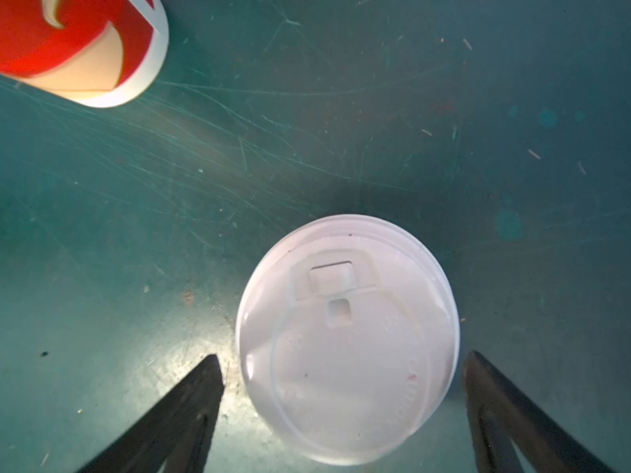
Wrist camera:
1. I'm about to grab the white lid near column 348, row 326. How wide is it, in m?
about 0.087 m
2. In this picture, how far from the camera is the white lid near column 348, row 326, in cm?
about 10.1 cm
